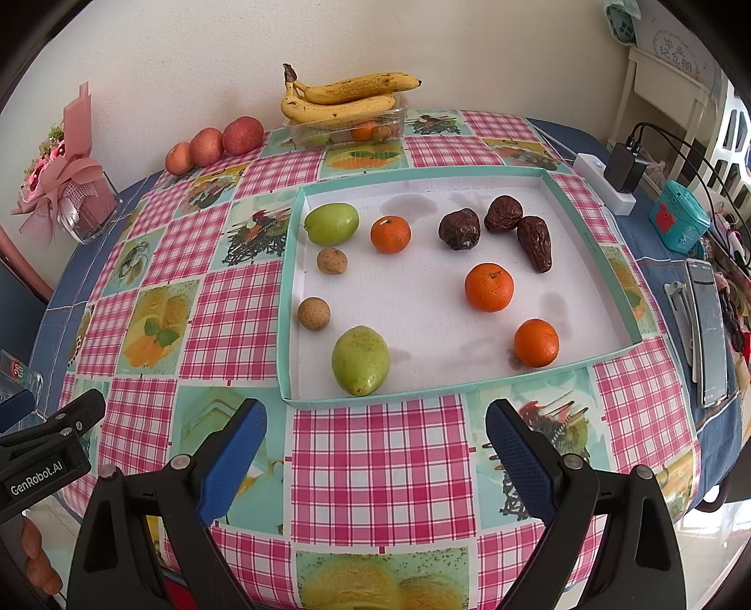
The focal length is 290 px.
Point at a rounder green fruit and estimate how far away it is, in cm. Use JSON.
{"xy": [332, 223], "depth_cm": 24.2}
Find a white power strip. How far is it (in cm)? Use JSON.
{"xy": [587, 166], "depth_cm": 29.0}
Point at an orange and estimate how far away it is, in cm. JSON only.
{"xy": [488, 285], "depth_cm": 19.6}
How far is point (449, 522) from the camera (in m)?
0.148
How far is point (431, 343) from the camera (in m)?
0.212
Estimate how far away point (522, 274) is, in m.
0.232
